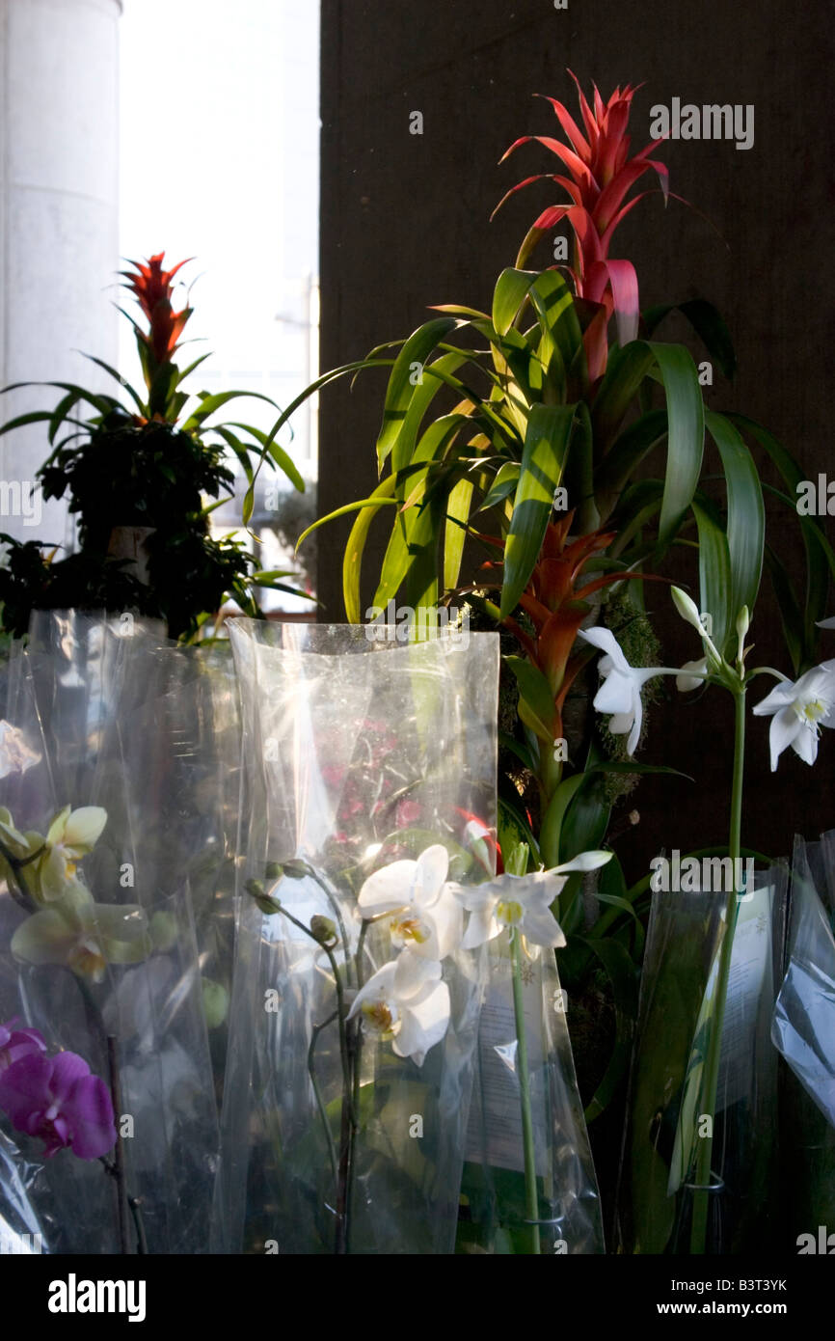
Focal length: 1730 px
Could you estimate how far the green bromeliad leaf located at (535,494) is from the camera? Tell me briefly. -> Around 120.2 centimeters.
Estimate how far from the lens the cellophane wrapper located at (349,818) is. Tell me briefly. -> Roughly 108.2 centimeters from the viewpoint.
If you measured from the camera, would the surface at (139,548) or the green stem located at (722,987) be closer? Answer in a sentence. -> The green stem located at (722,987) is closest.
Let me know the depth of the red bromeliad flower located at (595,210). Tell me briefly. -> Roughly 137.4 centimeters from the viewpoint.
